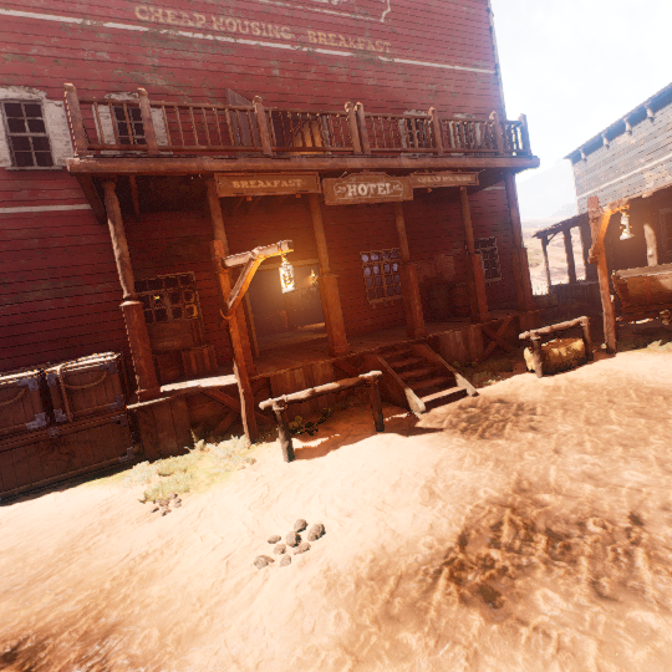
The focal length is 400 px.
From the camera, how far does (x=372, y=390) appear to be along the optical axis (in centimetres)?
621

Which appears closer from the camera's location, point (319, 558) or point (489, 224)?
point (319, 558)

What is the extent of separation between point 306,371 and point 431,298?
5793mm

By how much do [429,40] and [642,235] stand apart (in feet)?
35.6

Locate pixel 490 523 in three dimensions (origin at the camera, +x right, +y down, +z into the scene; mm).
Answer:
(1374, 1650, 3557)

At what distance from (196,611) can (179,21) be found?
11820 millimetres

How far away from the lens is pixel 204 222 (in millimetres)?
9729

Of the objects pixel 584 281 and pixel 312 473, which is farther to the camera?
pixel 584 281

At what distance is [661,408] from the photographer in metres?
5.32

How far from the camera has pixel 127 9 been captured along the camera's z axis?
8927 mm

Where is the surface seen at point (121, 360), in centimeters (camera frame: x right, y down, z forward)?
(-395, 43, 744)

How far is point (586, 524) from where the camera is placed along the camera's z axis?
3.32 m

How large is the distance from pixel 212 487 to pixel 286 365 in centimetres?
313

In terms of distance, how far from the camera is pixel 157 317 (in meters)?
20.3

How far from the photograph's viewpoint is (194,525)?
4.40 metres

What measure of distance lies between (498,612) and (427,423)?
145 inches

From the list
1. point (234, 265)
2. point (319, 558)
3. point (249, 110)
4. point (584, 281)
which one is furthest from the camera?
point (584, 281)

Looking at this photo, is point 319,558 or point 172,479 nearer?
point 319,558

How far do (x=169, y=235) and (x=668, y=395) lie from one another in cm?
1004

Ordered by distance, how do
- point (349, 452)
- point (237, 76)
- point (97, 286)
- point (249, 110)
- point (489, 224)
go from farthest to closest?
point (489, 224) → point (237, 76) → point (97, 286) → point (249, 110) → point (349, 452)

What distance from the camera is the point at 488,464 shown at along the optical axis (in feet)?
15.1

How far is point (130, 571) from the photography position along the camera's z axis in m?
3.78

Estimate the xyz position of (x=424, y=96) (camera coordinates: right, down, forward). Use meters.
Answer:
(2.84, -7.64, 12.35)
